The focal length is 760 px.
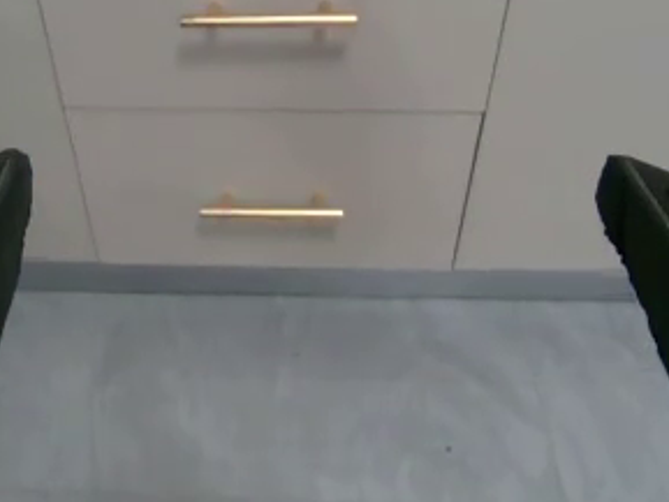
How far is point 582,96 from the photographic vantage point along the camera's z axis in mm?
804

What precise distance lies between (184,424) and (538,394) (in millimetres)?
396

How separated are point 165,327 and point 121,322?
55 millimetres

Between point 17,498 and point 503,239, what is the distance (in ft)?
2.066

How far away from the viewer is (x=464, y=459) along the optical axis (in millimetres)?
839

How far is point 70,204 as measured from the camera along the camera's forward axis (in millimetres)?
871

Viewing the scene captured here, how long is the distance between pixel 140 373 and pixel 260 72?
376mm

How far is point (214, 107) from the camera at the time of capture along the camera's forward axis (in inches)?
30.62

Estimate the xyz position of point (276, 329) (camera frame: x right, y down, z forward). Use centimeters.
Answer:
(-7.4, 9.3, 92.0)

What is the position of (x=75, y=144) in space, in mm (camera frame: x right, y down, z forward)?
(-288, -118, 804)

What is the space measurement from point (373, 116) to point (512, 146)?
16.5cm

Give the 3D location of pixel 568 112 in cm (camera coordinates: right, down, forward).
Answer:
(24.5, -15.0, 82.1)

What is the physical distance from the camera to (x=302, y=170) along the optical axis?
851 mm

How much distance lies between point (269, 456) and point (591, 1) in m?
0.565

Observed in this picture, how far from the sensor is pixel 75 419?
0.835m

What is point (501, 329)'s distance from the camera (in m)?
0.936

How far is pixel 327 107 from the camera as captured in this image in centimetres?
78.9

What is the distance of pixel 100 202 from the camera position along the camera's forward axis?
0.873m
